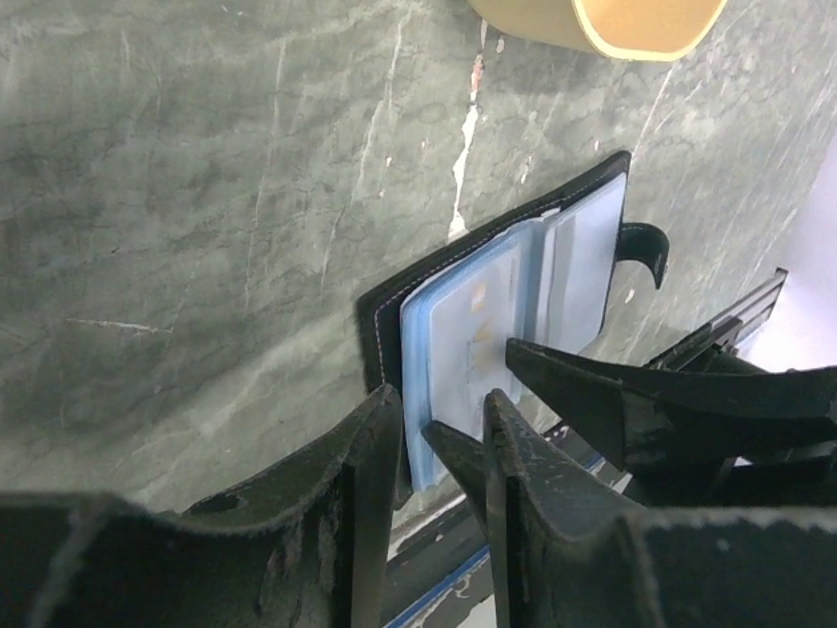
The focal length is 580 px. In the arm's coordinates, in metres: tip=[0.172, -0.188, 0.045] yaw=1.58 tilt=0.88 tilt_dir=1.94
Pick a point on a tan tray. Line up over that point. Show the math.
Tan tray: pixel (636, 30)
Where the gripper would land: (336, 325)
Offset right in the image ≈ 0.102 m
Offset up in the image ≈ 0.073 m
Image right, in the arm's axes = (cos(yaw), sin(yaw)) = (cos(1.58), sin(1.58)) = (-0.009, 1.000)
Image up, in the arm's axes = (-sin(yaw), cos(yaw)) = (-1.000, -0.009)
Move = offset right × image right + offset up × image up = 0.102 × (-0.009, 1.000) + 0.073 × (-1.000, -0.009) = (-0.074, 0.101) m
Target = tip + move = (0.172, -0.188) + (-0.074, 0.101) = (0.098, -0.087) m
Length of the move = √((-0.074)² + 0.101²) = 0.125 m
Already lined up (within 0.02 m)? 0.125 ≥ 0.02, so no
